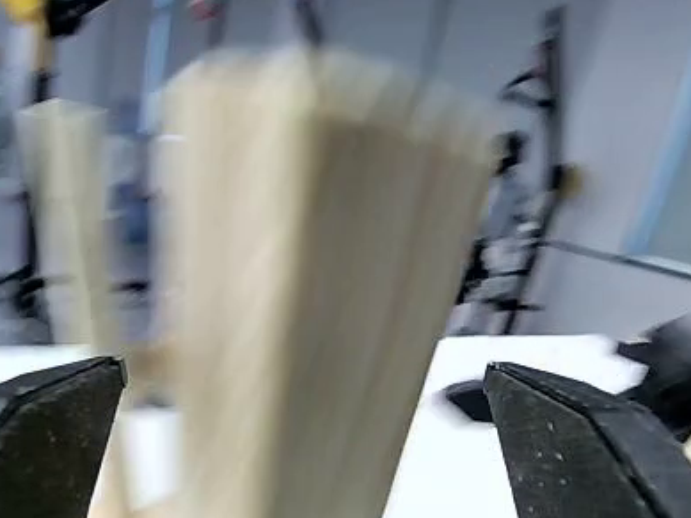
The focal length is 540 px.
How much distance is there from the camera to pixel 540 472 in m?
0.078

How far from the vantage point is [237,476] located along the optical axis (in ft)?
0.273

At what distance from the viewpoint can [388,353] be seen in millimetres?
90

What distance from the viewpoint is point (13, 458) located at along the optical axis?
61 millimetres

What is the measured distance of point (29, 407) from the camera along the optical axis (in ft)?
0.218

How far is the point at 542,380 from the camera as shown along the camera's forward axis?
8.3cm

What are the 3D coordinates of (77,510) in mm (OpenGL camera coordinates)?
(-41, -38, -76)

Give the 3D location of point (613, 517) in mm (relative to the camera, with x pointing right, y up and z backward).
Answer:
(31, -30, -61)

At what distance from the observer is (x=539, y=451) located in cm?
7.9

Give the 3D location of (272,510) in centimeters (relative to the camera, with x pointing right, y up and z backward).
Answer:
(-1.2, -4.2, -8.6)

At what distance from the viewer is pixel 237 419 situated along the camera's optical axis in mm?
83

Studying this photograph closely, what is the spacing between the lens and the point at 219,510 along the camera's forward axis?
0.280 feet
